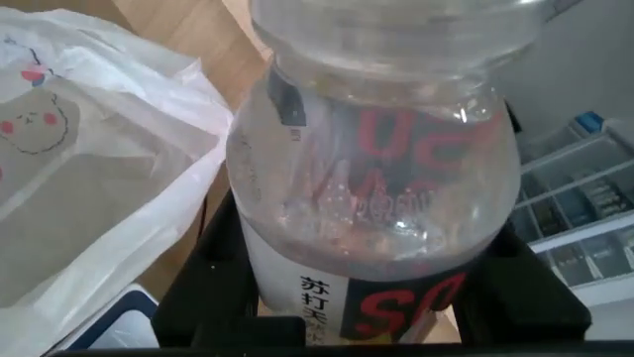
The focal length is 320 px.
**Pixel column 204, row 33 or pixel column 188, row 201: which one is farther away from the camera?**
pixel column 204, row 33

**Find out if pixel column 56, row 206 is farther than 20 centimetres from the camera
(yes/no)**
yes

**Does the camera see pixel column 215, row 39 at a greater distance than pixel column 24, row 249? (yes/no)**
yes

**How far is pixel column 209, row 109 from me, looking through this camera? Roughly is fine. Don't use digits.**
thirty-one centimetres

**What distance separates pixel column 235, row 57 from the camera? Roughly is fine. Don't use digits.**
forty-four centimetres

**How much distance lies between pixel column 188, row 201 and pixel column 209, row 109, point to point? Roughly is fine. Don't use digits.**
nine centimetres

